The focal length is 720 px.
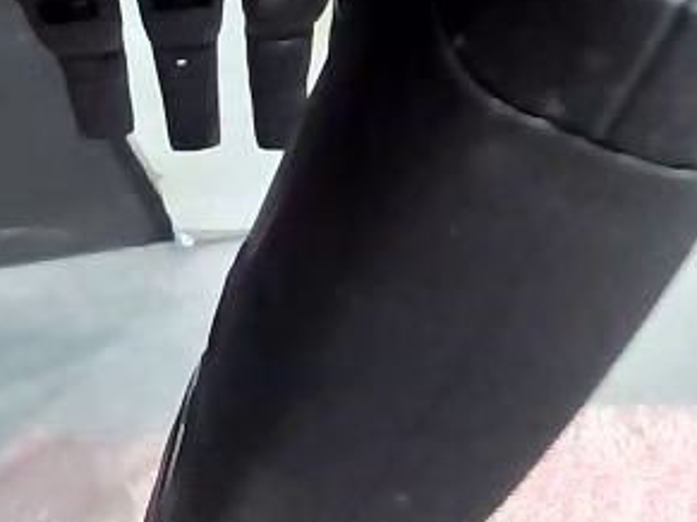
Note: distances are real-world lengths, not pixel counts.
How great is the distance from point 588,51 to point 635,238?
1.7 centimetres

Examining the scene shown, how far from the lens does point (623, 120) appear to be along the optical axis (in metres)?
0.05

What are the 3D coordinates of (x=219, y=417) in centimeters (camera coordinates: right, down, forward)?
(-1.4, 1.7, 8.1)

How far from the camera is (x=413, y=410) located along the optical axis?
0.237ft

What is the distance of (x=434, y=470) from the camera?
0.256ft

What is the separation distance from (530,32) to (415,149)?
0.039ft

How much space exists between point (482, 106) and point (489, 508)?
0.05 m

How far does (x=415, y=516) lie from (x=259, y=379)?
0.077 ft

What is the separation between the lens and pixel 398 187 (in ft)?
0.19

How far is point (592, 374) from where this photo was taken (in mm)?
74

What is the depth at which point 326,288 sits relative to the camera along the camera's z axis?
6.6 centimetres

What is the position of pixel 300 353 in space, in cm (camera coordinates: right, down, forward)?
(-0.5, 0.9, 7.1)

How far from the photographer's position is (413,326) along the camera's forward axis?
66 mm

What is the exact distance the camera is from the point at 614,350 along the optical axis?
0.07 metres

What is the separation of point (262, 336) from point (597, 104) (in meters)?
0.04

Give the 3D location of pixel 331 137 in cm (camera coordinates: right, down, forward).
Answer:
(-0.1, -1.1, 6.2)

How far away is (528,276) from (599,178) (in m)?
0.01

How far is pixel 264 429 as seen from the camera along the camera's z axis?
7.8 centimetres
